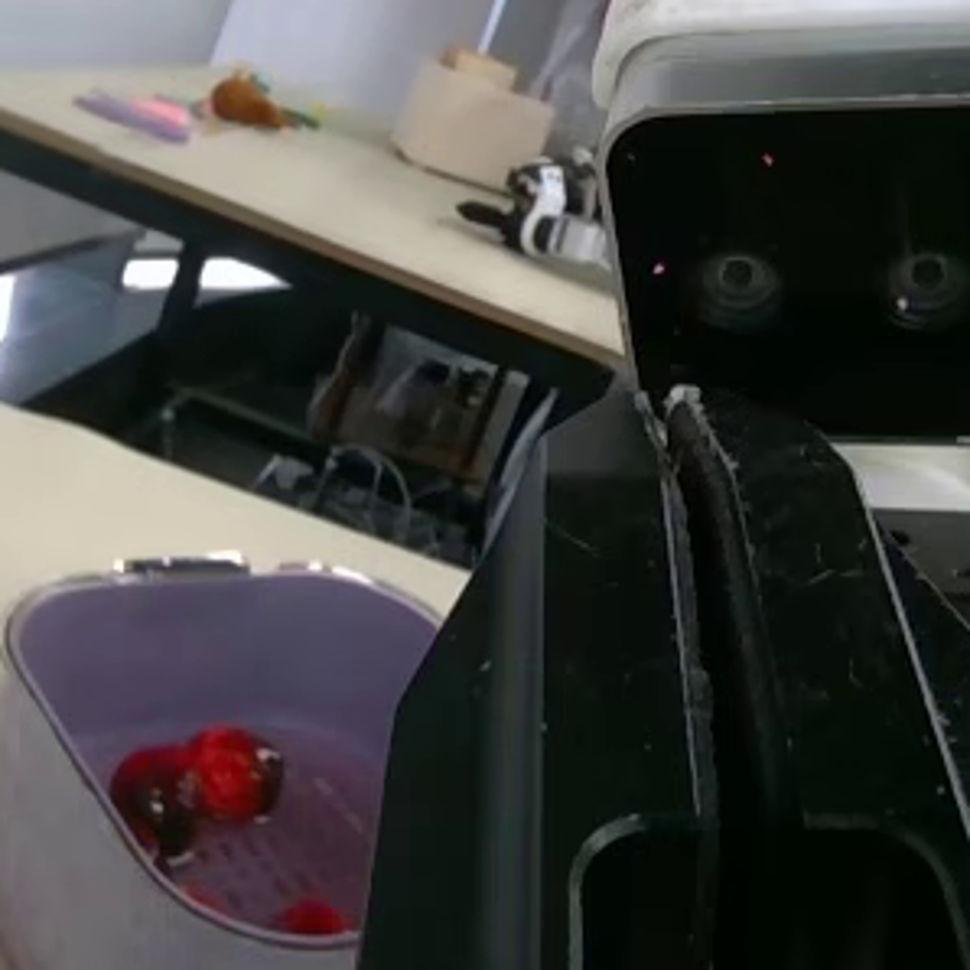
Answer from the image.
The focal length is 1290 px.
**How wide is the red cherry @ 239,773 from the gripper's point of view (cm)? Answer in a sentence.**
A grasp on the red cherry @ 239,773 requires a jaw opening of about 2.6 cm.

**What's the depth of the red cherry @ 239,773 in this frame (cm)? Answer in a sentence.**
The z-distance from the camera to the red cherry @ 239,773 is 38.5 cm.

